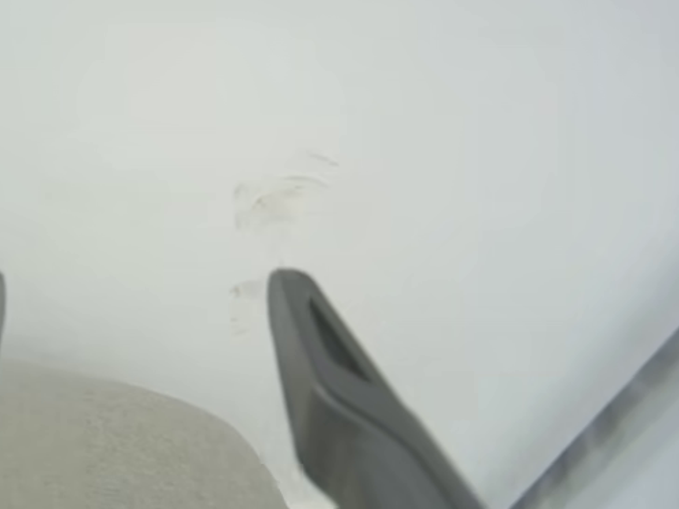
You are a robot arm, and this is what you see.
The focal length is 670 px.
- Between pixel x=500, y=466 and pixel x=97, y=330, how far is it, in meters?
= 0.562
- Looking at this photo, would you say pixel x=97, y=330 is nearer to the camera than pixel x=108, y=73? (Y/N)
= N
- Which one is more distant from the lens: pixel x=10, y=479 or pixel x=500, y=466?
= pixel x=500, y=466
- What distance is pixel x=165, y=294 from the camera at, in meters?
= 0.611
